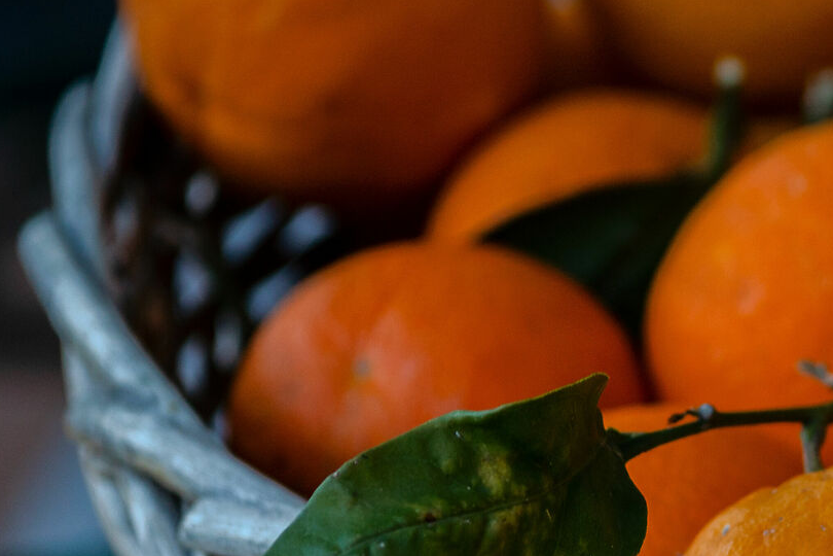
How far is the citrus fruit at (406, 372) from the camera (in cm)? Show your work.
Opposite edges: (230, 442), (625, 333)
Real size ≈ 6.5 cm
Apparent size = √((625 - 230)² + (442 - 333)²) = 410 px
Focal length ≈ 6160 px
Distance from the camera = focal length · real size / apparent size = 6160 · 6.5 / 410 = 97.7 cm
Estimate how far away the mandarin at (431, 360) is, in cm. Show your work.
Opposite edges: (229, 439), (624, 331)
Real size ≈ 6.5 cm
Apparent size = √((624 - 229)² + (439 - 331)²) = 409 px
Distance from the camera = focal length · real size / apparent size = 6160 · 6.5 / 409 = 97.9 cm
